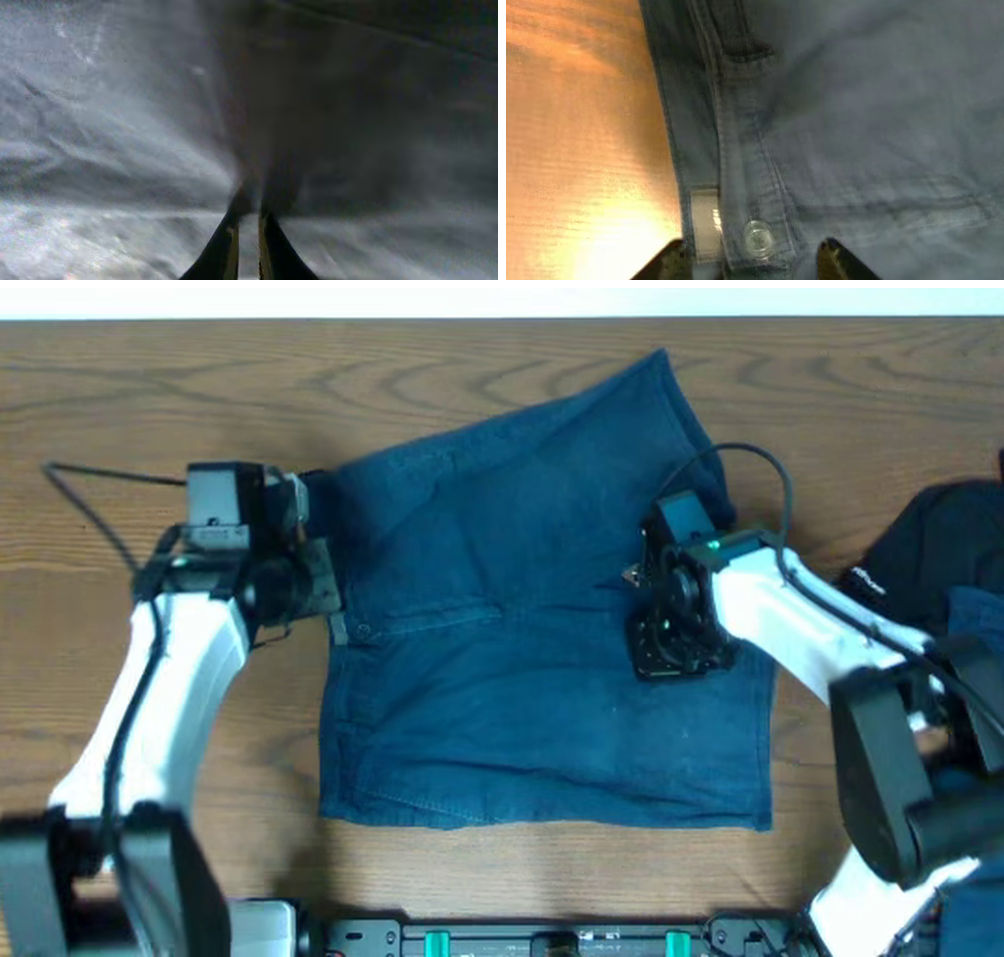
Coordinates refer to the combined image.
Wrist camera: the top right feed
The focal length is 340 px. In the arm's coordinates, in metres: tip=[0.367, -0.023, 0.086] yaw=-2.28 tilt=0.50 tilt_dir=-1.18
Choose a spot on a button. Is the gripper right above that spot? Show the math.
Button: pixel (757, 237)
Spot straight below the gripper: (710, 194)
Offset right in the picture ≈ 0.028 m
Offset up in the picture ≈ -0.026 m
Picture right, in the arm's axes = (cos(yaw), sin(yaw)) = (cos(-2.28), sin(-2.28)) = (-0.651, -0.759)
Picture up, in the arm's axes = (-sin(yaw), cos(yaw)) = (0.759, -0.651)
Move = offset right × picture right + offset up × picture up = 0.028 × (-0.651, -0.759) + (-0.026) × (0.759, -0.651) = (-0.038, -0.004) m
New position = tip + move = (0.367, -0.023) + (-0.038, -0.004) = (0.329, -0.027) m
Length of the move = √((-0.038)² + (-0.004)²) = 0.038 m
Lined up (within 0.02 m)? 0.038 ≥ 0.02, so no
